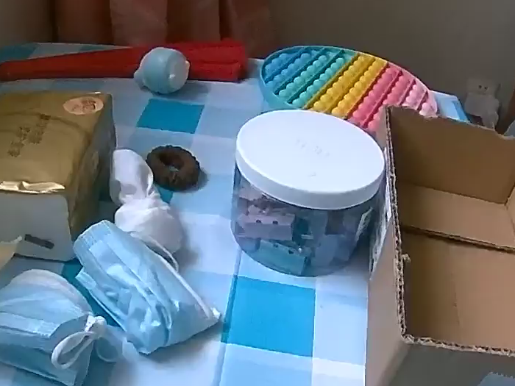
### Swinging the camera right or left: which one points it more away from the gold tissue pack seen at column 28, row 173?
right

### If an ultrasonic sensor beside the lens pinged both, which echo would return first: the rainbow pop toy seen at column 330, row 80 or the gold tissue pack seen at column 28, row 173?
the gold tissue pack

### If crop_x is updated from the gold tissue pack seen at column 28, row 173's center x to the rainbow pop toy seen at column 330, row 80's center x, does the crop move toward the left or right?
right

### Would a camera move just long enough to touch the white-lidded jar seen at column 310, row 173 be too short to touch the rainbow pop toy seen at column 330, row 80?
yes

